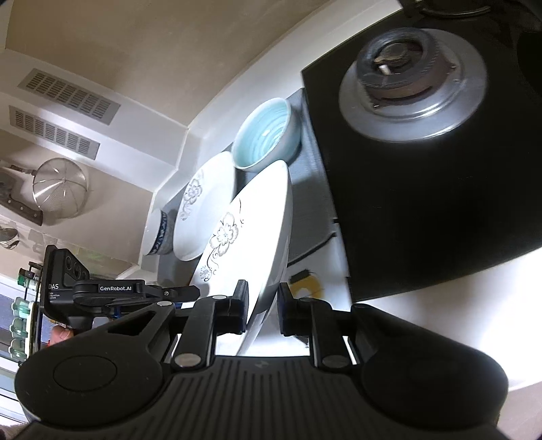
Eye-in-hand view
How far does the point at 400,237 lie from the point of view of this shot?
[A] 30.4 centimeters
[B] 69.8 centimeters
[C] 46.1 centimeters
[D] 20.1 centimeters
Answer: [D]
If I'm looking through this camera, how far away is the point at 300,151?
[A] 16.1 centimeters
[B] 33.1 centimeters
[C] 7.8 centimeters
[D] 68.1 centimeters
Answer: [B]
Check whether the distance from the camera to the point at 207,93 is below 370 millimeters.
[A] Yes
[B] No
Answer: [B]
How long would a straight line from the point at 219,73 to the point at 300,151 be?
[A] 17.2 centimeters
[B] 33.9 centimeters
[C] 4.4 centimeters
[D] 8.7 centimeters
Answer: [B]
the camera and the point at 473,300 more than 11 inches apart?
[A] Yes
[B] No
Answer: [B]
